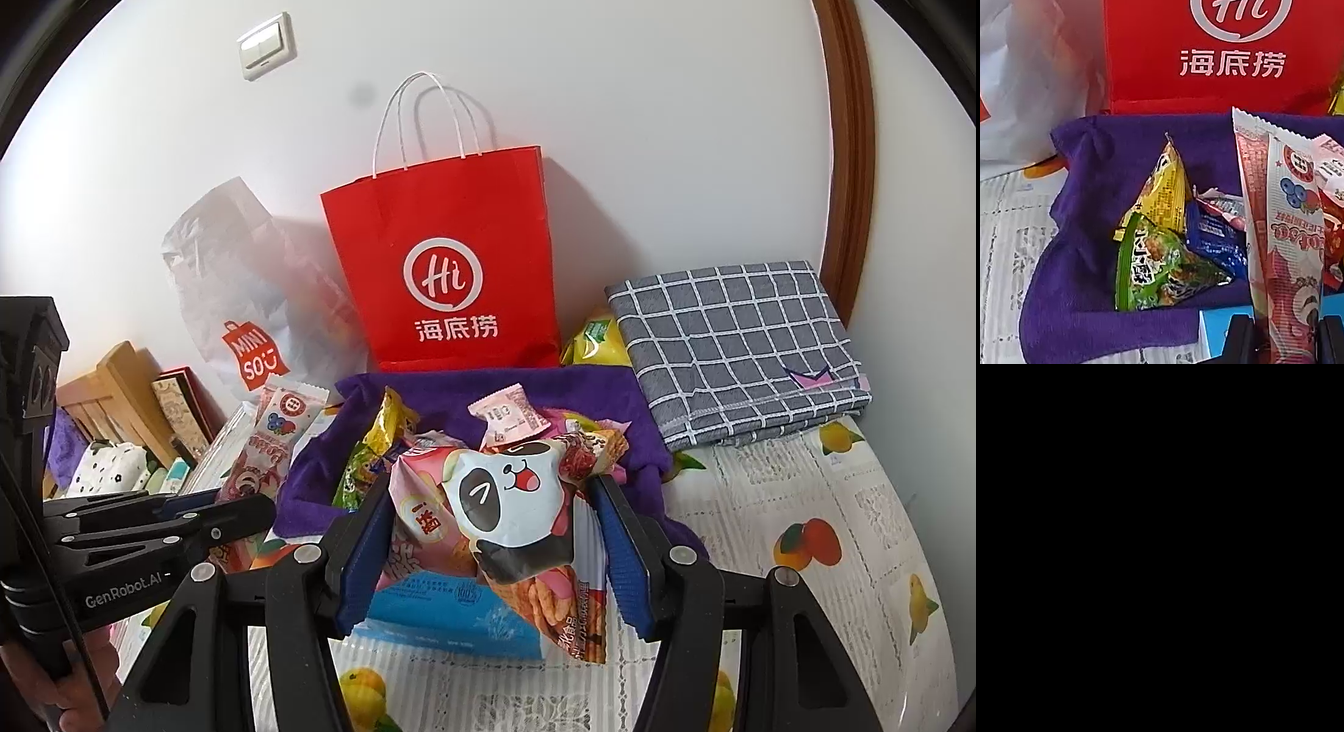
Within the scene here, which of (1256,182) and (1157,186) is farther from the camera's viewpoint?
(1157,186)

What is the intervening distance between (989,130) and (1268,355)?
1.025ft

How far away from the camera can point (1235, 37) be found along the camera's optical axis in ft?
1.111

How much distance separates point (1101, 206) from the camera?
340mm

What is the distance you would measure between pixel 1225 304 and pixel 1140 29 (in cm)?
22.9

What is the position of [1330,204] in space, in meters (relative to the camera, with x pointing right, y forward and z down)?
(0.124, 0.285, 0.016)

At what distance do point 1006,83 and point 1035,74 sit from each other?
0.089 feet

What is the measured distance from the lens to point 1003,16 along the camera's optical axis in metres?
0.276

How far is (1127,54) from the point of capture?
13.75 inches

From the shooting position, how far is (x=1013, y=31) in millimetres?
288

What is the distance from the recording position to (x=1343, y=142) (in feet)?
1.296

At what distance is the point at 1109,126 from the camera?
0.387m

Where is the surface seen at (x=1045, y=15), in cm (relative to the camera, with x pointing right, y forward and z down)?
(-10.9, 33.2, -14.3)

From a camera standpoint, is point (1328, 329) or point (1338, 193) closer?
point (1328, 329)

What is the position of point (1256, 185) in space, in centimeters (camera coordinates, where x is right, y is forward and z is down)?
(2.8, 12.0, 0.1)

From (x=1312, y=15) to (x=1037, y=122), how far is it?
10.10 inches

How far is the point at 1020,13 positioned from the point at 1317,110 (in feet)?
0.984

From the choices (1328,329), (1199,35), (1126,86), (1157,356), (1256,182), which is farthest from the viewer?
(1126,86)

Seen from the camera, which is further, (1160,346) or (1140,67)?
(1140,67)

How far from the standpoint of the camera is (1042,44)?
0.326m

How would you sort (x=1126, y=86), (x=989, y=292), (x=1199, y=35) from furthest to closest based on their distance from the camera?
1. (x=1126, y=86)
2. (x=1199, y=35)
3. (x=989, y=292)

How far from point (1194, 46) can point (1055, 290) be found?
22.6cm

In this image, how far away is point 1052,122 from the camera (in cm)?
37.0
